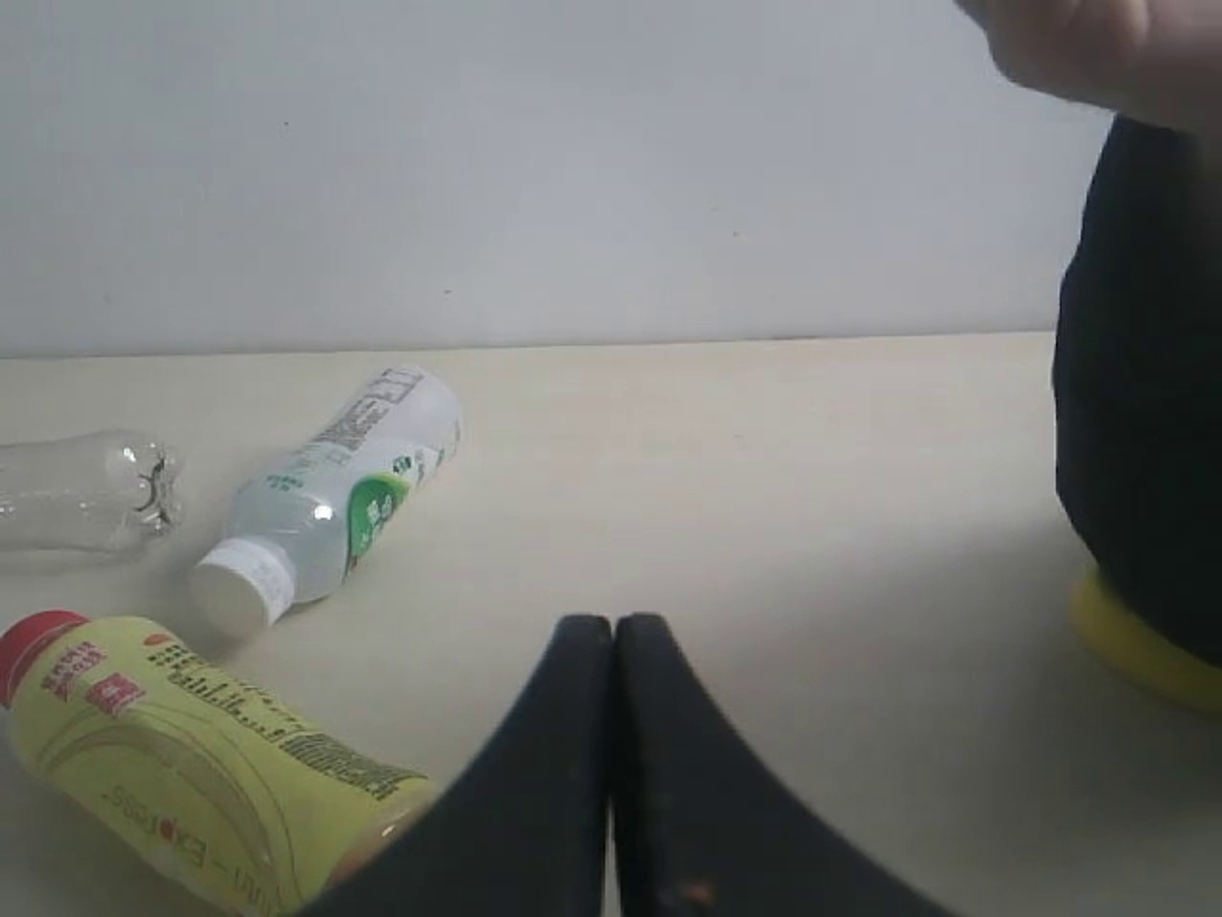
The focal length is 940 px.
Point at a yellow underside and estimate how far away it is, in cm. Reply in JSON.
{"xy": [1150, 652], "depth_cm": 38.4}
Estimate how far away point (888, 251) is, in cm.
67.6
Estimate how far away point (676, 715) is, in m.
0.090
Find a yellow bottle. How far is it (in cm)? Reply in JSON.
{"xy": [170, 774], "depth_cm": 29.3}
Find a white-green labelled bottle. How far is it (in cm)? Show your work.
Pixel: (335, 497)
Edges: (274, 460), (372, 543)
Apparent span = √((372 - 274)² + (543 - 460)²) = 128 px
Physical span ≈ 6.0 cm
Depth = focal length · physical span / apparent span = 940 · 6.0 / 128 = 44.1 cm
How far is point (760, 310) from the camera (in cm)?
70.1
